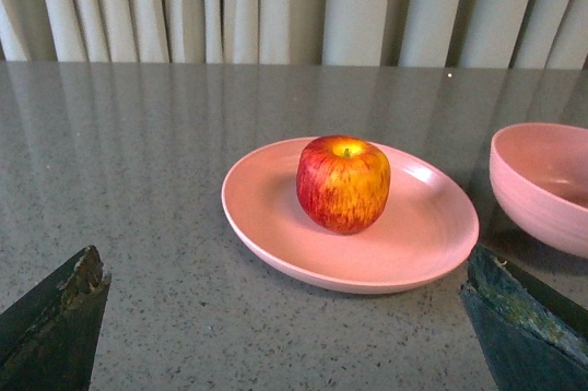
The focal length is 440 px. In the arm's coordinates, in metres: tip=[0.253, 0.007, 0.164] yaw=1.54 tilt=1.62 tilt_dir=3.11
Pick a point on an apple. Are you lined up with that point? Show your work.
Apple: at (344, 182)
Going straight down, the gripper lands: below the image
Offset right in the image ≈ 0.067 m
Offset up in the image ≈ 0.182 m
Image right, in the arm's axes = (cos(yaw), sin(yaw)) = (cos(1.54), sin(1.54)) = (0.031, 1.000)
Image up, in the arm's axes = (-sin(yaw), cos(yaw)) = (-1.000, 0.031)
Move = offset right × image right + offset up × image up = 0.067 × (0.031, 1.000) + 0.182 × (-1.000, 0.031) = (-0.180, 0.073) m
New position = tip + move = (0.253, 0.007) + (-0.180, 0.073) = (0.073, 0.080) m
Distance to move = √((-0.180)² + 0.073²) = 0.194 m
Lined up (within 0.02 m)? 0.194 ≥ 0.02, so no
